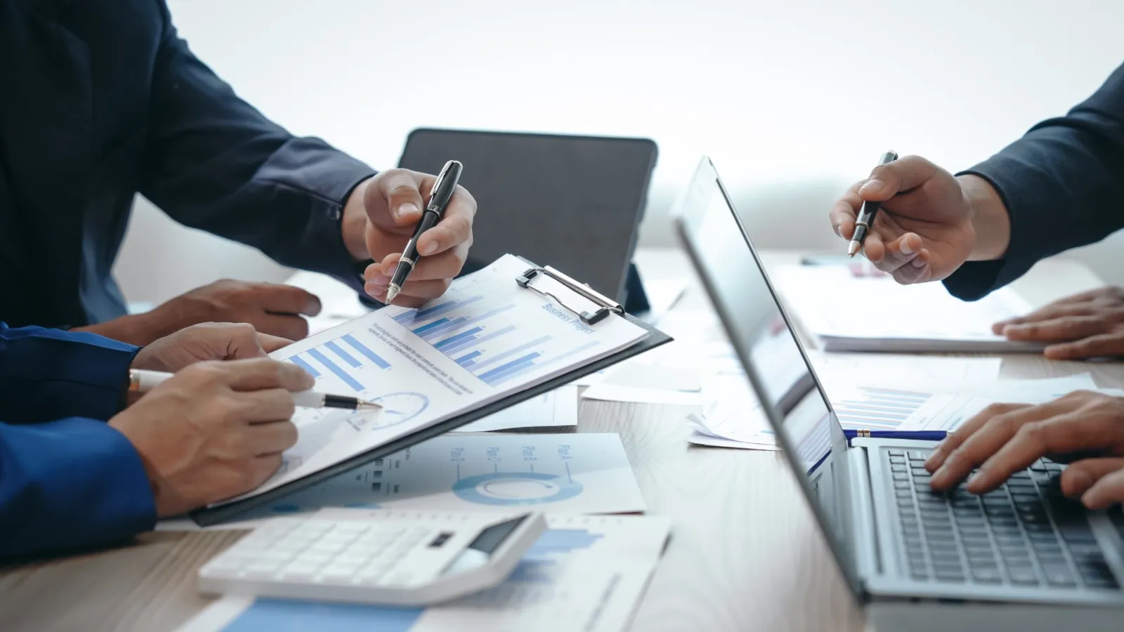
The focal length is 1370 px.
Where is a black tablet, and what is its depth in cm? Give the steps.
Pixel: (549, 197)
Endpoints: (404, 149), (636, 226)
Size in pixels = sqrt((636 - 404)**2 + (226 - 149)**2) = 244 px
Real size ~ 20.4 cm
Distance = focal length * real size / size in pixels = 1370 * 20.4 / 244 = 114.5 cm
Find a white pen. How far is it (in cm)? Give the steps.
Pixel: (301, 398)
Endpoints: (129, 378), (381, 407)
Size in pixels = sqrt((381 - 129)**2 + (407 - 378)**2) = 254 px
Real size ~ 14.2 cm
Distance = focal length * real size / size in pixels = 1370 * 14.2 / 254 = 76.6 cm
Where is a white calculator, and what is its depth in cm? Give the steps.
Pixel: (374, 557)
Endpoints: (199, 570), (533, 543)
Size in pixels = sqrt((533 - 199)**2 + (570 - 543)**2) = 335 px
Real size ~ 16.1 cm
Distance = focal length * real size / size in pixels = 1370 * 16.1 / 335 = 65.8 cm
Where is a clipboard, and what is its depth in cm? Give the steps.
Pixel: (471, 415)
Endpoints: (198, 523), (626, 314)
Size in pixels = sqrt((626 - 198)**2 + (523 - 314)**2) = 476 px
Real size ~ 26.2 cm
Distance = focal length * real size / size in pixels = 1370 * 26.2 / 476 = 75.4 cm
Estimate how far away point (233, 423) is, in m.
0.727
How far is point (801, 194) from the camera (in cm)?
151.1
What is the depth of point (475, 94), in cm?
157.8
